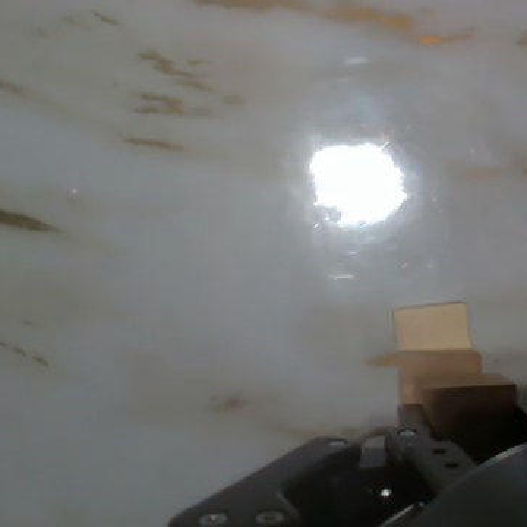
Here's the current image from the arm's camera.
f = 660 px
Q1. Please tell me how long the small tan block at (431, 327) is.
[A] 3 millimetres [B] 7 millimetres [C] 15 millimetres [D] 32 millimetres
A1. D

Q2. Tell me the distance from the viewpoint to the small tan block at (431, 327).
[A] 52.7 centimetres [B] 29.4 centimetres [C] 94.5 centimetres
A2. B

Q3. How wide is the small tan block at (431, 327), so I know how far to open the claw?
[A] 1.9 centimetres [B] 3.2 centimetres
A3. A

